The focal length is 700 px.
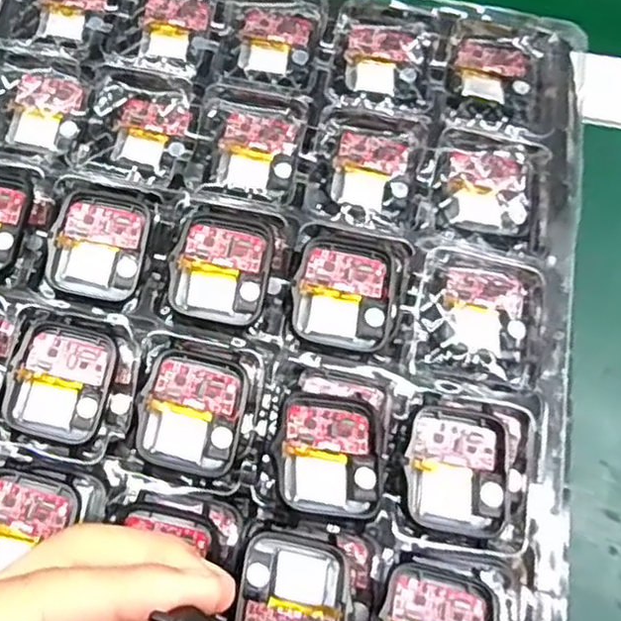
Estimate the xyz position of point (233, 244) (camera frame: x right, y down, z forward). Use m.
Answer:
(-0.032, -0.027, 0.276)

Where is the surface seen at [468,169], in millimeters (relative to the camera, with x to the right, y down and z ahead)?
(65, -61, 312)

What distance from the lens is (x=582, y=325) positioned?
0.369m

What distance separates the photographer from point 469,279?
11.91 inches

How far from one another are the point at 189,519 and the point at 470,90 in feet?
0.715

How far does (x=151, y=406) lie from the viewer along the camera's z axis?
25.5cm

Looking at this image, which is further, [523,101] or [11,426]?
[523,101]

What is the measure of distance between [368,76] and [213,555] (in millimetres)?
215

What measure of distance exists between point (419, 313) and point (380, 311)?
0.061 feet

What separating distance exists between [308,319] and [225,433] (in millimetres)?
54

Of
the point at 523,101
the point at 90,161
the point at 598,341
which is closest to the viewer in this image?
the point at 90,161

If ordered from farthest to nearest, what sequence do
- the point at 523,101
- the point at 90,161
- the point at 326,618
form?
the point at 523,101
the point at 90,161
the point at 326,618

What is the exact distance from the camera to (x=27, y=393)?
25.1 centimetres

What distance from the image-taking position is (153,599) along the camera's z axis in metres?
0.180

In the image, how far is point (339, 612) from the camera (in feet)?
0.817

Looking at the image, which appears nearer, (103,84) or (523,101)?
(103,84)

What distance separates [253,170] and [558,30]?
0.473ft

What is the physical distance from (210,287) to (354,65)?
0.129 meters

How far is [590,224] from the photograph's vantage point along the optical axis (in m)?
0.383

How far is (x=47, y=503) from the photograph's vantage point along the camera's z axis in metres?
0.243

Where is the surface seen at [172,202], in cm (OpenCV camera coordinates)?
(-5.7, -4.5, 28.0)

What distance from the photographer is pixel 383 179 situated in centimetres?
31.2
